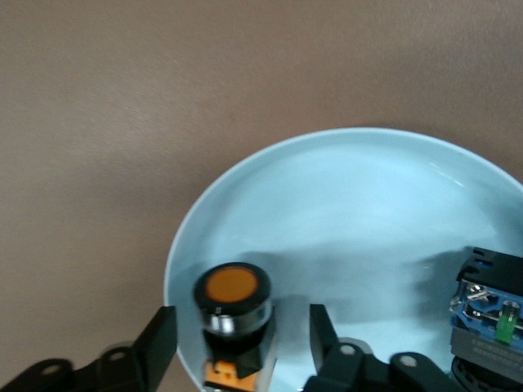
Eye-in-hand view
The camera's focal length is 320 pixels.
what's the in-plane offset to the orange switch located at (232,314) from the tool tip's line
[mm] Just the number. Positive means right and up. -3, +17
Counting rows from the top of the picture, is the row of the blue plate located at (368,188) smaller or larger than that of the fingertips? smaller
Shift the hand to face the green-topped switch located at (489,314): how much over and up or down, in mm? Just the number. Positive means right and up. +97, +21
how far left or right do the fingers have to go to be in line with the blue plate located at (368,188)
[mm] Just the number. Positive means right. +58
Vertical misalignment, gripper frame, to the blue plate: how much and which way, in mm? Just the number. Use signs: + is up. +69
